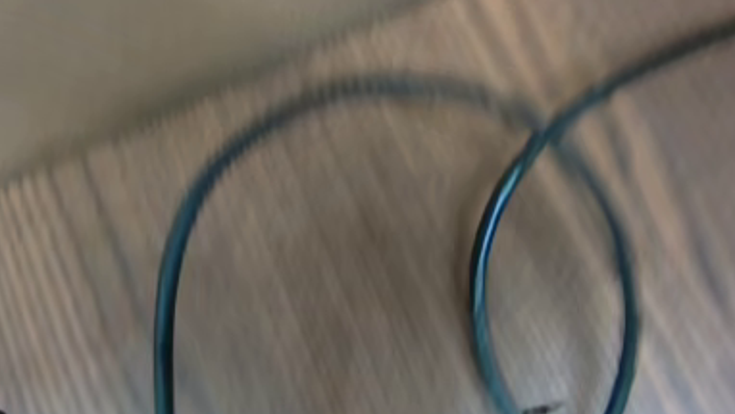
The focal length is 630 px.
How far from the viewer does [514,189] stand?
0.21m

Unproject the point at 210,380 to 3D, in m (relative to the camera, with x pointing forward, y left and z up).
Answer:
(0.194, 0.050, -0.056)

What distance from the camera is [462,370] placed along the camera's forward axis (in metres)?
0.20

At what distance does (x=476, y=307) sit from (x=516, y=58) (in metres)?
0.08

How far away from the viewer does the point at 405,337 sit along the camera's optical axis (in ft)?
0.65

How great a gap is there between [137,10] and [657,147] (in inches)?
6.41

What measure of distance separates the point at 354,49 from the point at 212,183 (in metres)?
0.07

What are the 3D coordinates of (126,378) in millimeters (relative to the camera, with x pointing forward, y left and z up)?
(194, 79, -56)

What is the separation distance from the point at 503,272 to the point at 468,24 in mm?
84

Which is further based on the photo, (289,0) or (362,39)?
(362,39)

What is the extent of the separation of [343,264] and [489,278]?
45 mm

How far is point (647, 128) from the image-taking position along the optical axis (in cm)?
21.2

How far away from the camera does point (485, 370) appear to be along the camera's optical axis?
0.638 feet

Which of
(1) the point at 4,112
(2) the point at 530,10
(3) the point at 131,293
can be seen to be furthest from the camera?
(2) the point at 530,10

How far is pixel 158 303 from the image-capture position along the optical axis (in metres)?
0.20

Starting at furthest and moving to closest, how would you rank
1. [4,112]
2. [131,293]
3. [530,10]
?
[530,10]
[131,293]
[4,112]

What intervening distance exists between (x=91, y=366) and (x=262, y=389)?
0.06 metres

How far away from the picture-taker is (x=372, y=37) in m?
0.22

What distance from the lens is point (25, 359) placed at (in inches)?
7.66

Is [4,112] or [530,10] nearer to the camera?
[4,112]

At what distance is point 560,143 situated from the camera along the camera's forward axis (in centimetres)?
21.1

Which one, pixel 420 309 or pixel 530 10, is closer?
pixel 420 309

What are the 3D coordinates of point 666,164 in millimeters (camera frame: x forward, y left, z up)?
(210, -91, 13)
